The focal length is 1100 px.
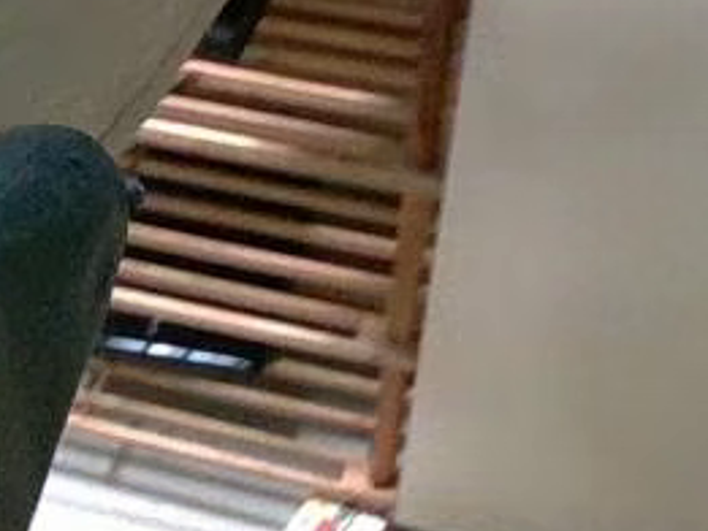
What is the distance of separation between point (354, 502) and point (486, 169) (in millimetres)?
431

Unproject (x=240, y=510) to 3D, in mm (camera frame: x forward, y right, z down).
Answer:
(1045, -104, 220)

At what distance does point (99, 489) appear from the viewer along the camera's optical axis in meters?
1.054

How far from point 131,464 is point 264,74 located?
1.445ft

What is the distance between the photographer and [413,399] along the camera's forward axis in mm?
834

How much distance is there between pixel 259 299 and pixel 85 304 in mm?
816

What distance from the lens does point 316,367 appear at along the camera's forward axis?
1.006 metres

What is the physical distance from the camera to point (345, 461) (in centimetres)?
100.4

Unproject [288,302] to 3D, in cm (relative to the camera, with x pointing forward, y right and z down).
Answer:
(90.6, -5.3, 2.8)

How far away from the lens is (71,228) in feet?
0.298

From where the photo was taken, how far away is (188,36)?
1.719 feet

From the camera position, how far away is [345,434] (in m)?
1.036

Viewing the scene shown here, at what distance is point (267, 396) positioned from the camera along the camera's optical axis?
3.352 feet

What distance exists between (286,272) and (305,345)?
0.197 feet

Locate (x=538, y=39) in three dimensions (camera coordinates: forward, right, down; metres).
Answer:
(0.567, 0.097, -0.119)

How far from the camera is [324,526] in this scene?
97.6 cm
